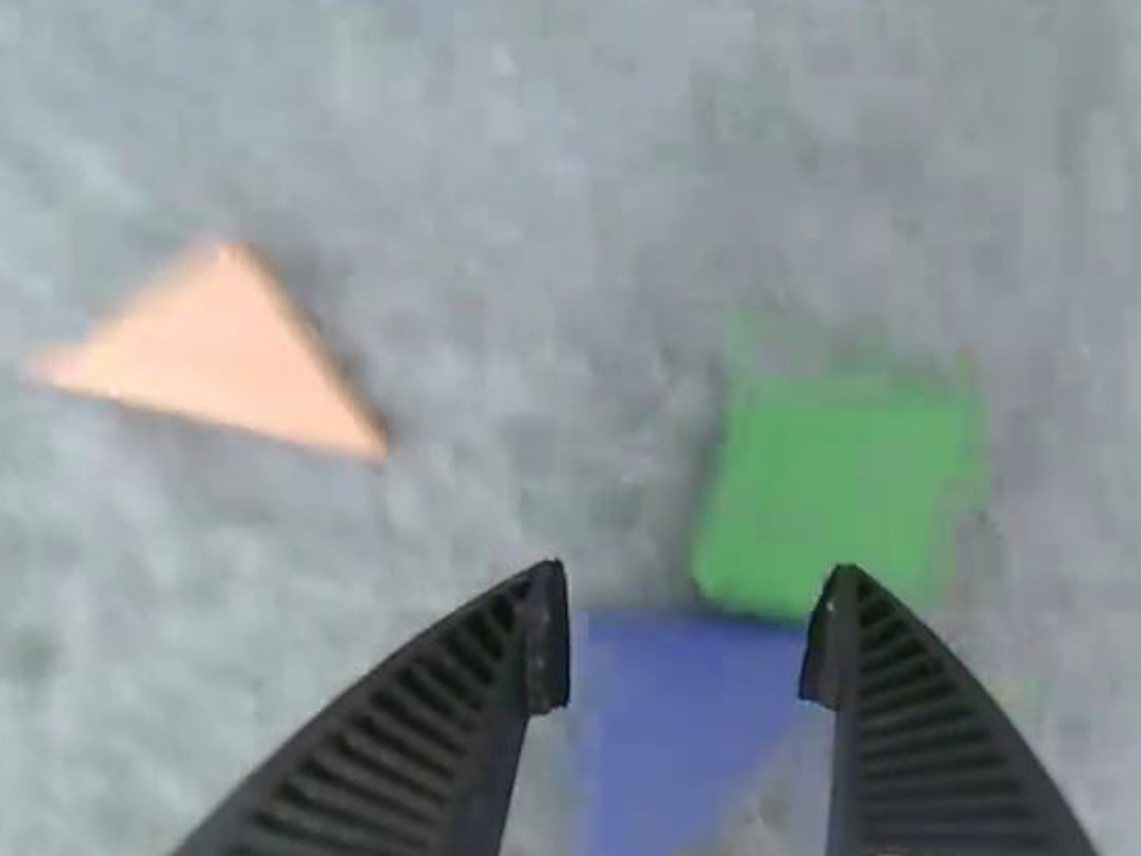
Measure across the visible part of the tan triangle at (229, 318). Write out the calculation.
Actual span: about 2.5 cm
Opposite edges: (205, 421), (246, 246)
Span in the image = sqrt((246 - 205)^2 + (421 - 246)^2) = 180 px
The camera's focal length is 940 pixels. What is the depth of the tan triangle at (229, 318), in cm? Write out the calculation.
Distance from the camera = focal length * actual span / span in the image = 940 * 2.5 / 180 = 13.1 cm
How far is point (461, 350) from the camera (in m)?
0.14
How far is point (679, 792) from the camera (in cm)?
15.2
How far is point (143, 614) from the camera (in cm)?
14.2
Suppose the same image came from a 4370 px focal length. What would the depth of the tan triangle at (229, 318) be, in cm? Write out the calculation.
Distance from the camera = focal length * actual span / span in the image = 4370 * 2.5 / 180 = 60.7 cm
